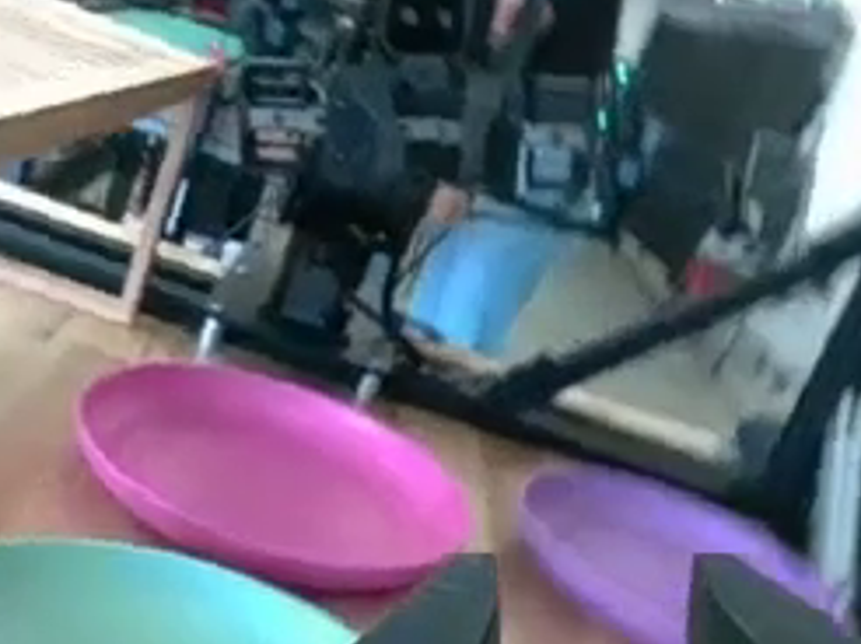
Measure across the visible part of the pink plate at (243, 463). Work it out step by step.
True size: about 19.7 cm
Edges: (79, 415), (465, 543)
Apparent size = sqrt((465 - 79)^2 + (543 - 415)^2) = 407 px
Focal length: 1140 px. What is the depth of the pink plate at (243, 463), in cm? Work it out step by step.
Distance = focal length * true size / apparent size = 1140 * 19.7 / 407 = 55.2 cm
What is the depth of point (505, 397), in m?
0.786
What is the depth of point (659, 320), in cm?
77.7
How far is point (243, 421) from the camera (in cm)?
62.2
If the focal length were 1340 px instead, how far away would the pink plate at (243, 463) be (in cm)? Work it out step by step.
Distance = focal length * true size / apparent size = 1340 * 19.7 / 407 = 64.9 cm
